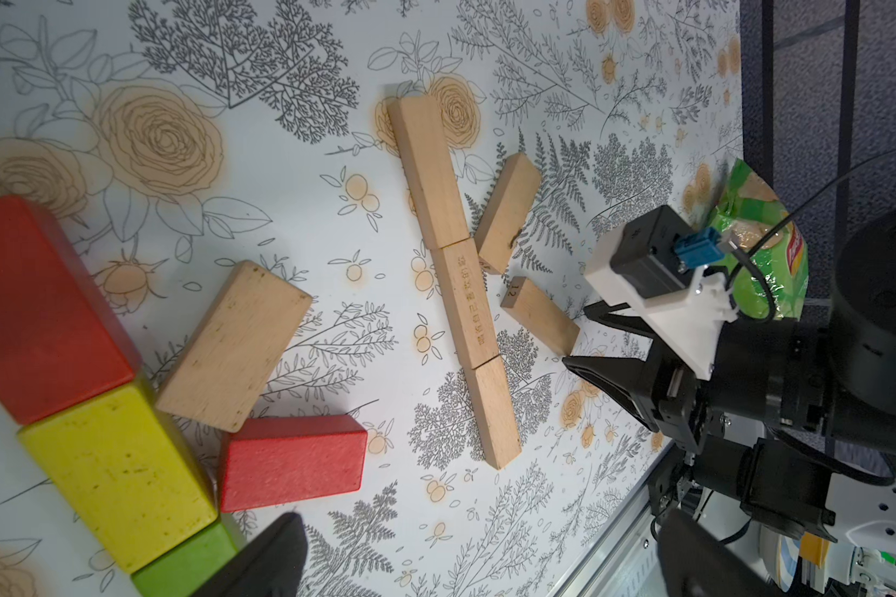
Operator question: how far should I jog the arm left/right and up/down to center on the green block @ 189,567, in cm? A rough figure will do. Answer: left by 11, then down by 5
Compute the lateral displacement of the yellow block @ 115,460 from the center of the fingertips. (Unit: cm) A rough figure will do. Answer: left by 12
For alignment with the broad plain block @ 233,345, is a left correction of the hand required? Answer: yes
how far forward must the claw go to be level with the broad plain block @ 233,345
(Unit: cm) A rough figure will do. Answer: 6
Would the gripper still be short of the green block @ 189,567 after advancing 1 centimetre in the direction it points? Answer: yes
